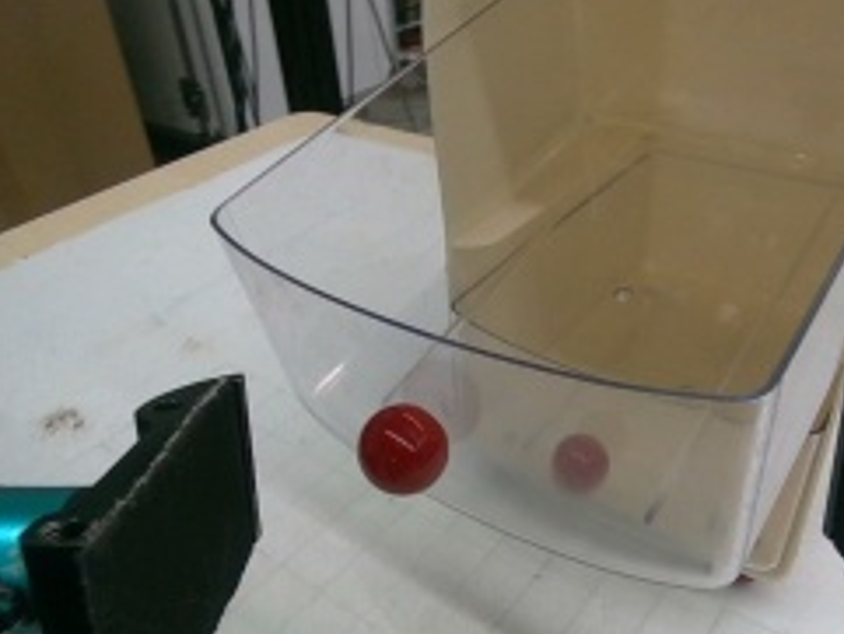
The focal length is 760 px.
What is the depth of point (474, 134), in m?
0.23
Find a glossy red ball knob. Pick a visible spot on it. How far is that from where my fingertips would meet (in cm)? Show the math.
Where the fingertips would meet: at (521, 432), depth: about 11.2 cm
Glossy red ball knob: at (404, 436), depth: about 14.0 cm
Ahead = object depth - fingertip depth = 14.0 - 11.2 = 2.8 cm
Right of the fingertips: about -1.9 cm
Down from the fingertips: about 0.2 cm
Total distance = sqrt(ahead^2 + right^2 + down^2) = sqrt(2.8^2 + (-1.9)^2 + 0.2^2) = 3.4 cm
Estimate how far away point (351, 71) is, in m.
1.40
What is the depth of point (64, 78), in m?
1.70
